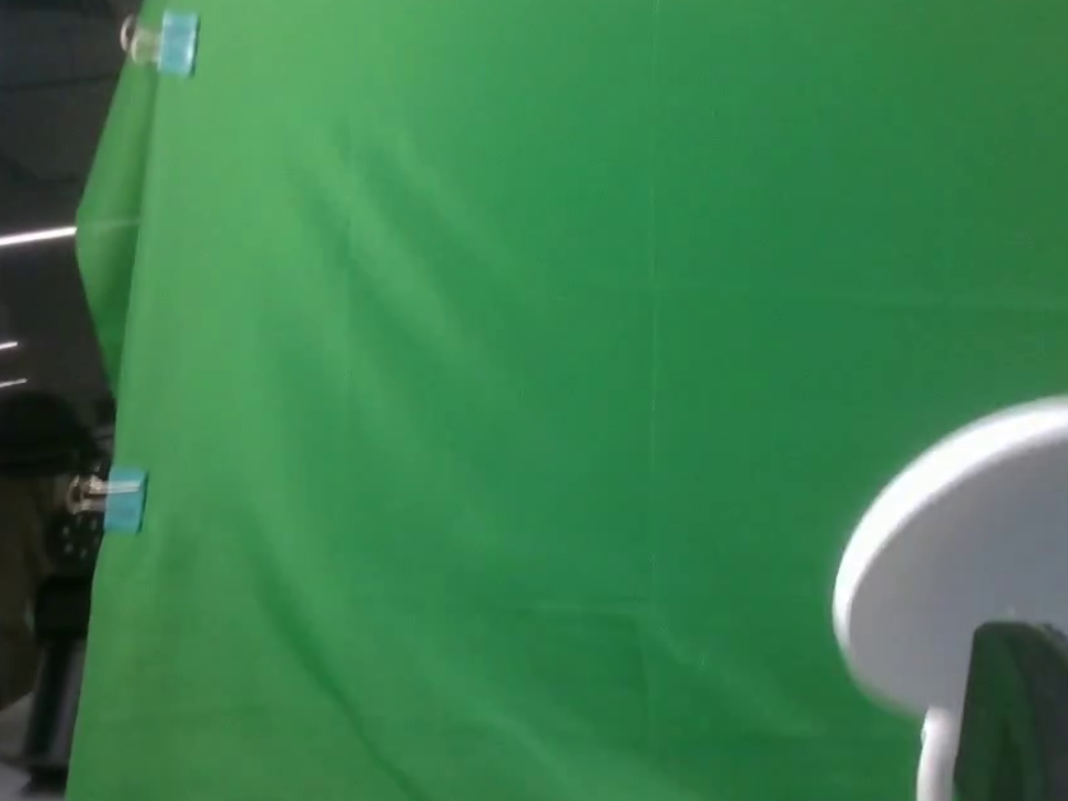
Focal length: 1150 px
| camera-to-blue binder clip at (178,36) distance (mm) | 701 |
